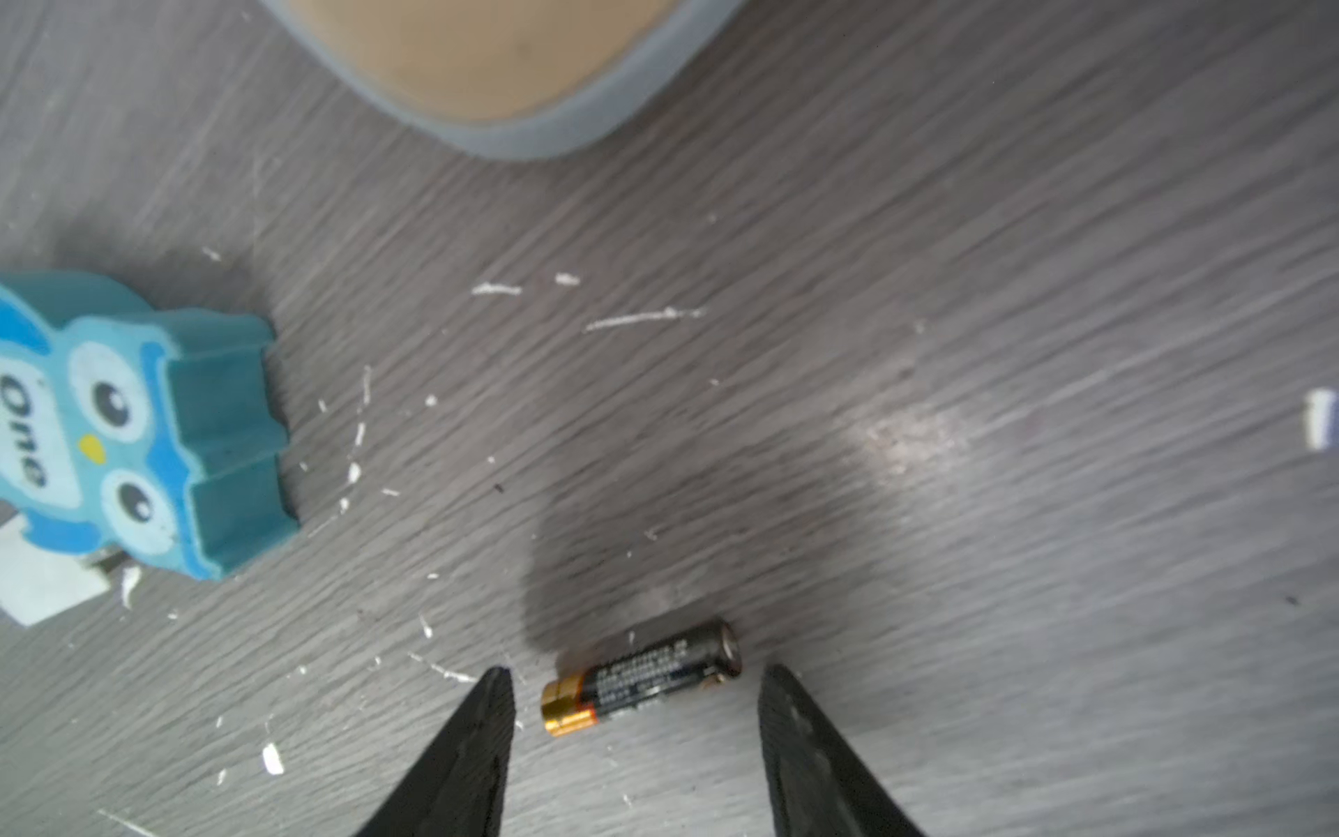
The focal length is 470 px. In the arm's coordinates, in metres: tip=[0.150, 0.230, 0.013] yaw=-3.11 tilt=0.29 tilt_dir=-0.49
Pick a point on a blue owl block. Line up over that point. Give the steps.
Blue owl block: pixel (141, 437)
Where the gripper would land: (633, 689)
Gap right in the picture ≈ -0.090 m
Gap up in the picture ≈ 0.049 m
Picture right, in the arm's axes = (cos(yaw), sin(yaw)) = (cos(-3.11), sin(-3.11)) = (-1.000, -0.032)
Picture up, in the arm's axes = (-sin(yaw), cos(yaw)) = (0.032, -1.000)
Move = gap right · picture right + gap up · picture up = -0.090 · (-1.000, -0.032) + 0.049 · (0.032, -1.000) = (0.092, -0.046) m
Goal = tip + move = (0.150, 0.230) + (0.092, -0.046) = (0.242, 0.184) m
Length of the move = √(0.092² + (-0.046)²) = 0.103 m
Lined up before moving (within 0.02 m)? 0.103 ≥ 0.02, so no
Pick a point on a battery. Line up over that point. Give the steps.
Battery: pixel (694, 658)
Where the gripper would land: (633, 689)
Gap right in the picture ≈ 0.011 m
Gap up in the picture ≈ 0.011 m
Picture right, in the arm's axes = (cos(yaw), sin(yaw)) = (cos(-3.11), sin(-3.11)) = (-1.000, -0.032)
Picture up, in the arm's axes = (-sin(yaw), cos(yaw)) = (0.032, -1.000)
Move = gap right · picture right + gap up · picture up = 0.011 · (-1.000, -0.032) + 0.011 · (0.032, -1.000) = (-0.011, -0.011) m
Goal = tip + move = (0.150, 0.230) + (-0.011, -0.011) = (0.139, 0.219) m
Length of the move = √((-0.011)² + (-0.011)²) = 0.016 m
Lined up before moving (within 0.02 m)? 0.016 < 0.02, so yes
